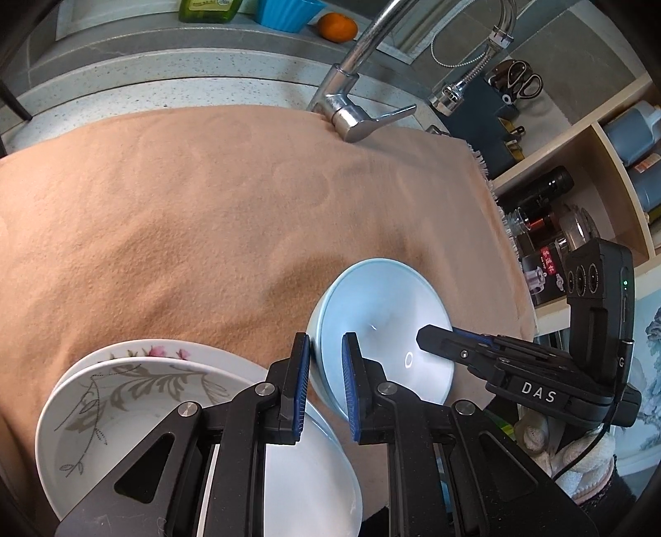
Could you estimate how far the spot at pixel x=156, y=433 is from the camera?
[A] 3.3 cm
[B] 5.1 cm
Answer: B
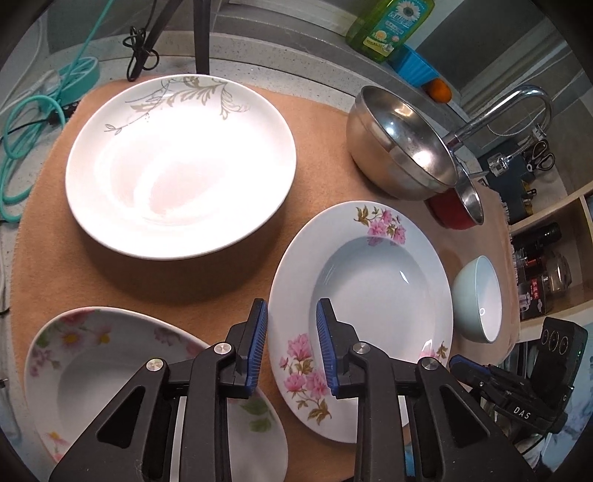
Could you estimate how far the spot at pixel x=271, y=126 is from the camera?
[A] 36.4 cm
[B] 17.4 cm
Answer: B
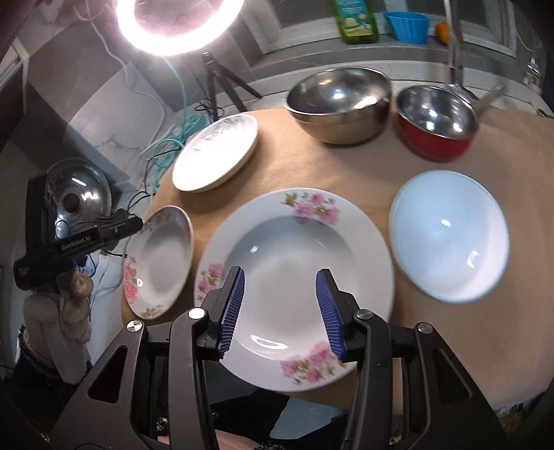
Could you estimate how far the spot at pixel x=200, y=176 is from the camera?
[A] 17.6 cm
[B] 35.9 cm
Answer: B
